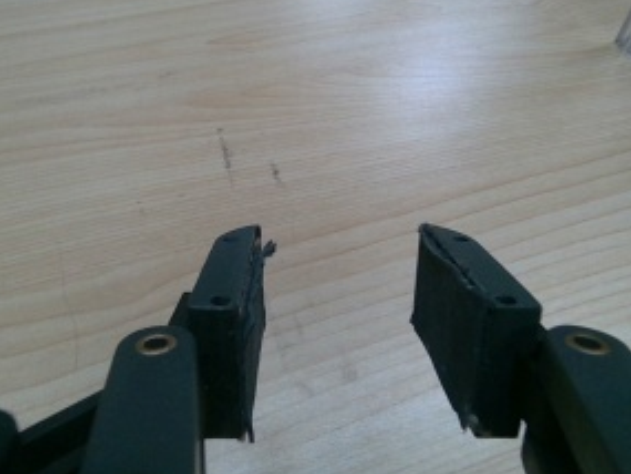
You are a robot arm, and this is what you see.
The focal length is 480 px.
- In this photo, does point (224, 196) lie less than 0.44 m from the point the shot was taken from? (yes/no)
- yes
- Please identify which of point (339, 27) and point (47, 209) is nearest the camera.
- point (47, 209)
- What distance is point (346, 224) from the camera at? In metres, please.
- about 0.211 m
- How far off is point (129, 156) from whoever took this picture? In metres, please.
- about 0.232 m
